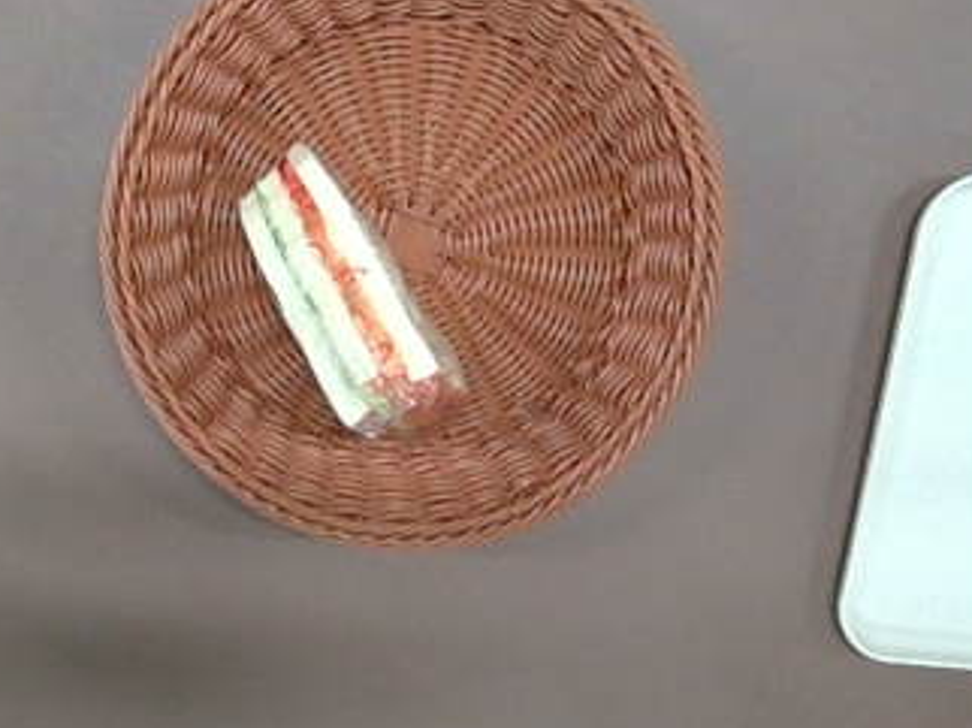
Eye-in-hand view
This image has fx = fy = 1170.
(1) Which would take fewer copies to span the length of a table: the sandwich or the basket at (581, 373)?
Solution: the basket
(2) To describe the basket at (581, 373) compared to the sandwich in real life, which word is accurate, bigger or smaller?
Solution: bigger
